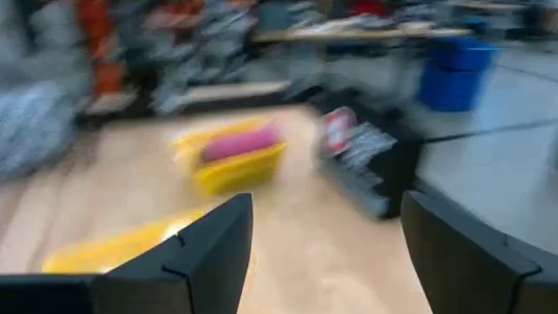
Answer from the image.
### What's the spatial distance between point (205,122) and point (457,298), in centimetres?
74.6 cm.

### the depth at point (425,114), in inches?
113.4 in.

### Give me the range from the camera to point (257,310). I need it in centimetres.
34.7 cm.

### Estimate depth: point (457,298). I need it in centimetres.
7.5 cm.

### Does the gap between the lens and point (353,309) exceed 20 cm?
Yep.

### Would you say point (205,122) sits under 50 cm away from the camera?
Nope.

